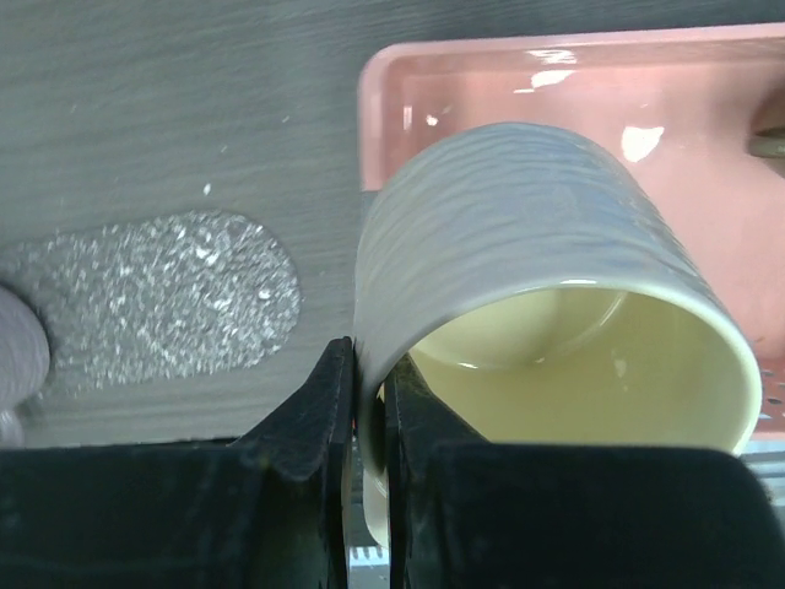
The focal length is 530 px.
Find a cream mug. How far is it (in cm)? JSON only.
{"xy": [531, 285], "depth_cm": 9.9}
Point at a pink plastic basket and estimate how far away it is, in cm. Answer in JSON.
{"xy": [658, 91], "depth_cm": 30.7}
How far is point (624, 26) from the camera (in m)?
0.300
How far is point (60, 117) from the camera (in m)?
0.337
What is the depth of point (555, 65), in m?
0.302
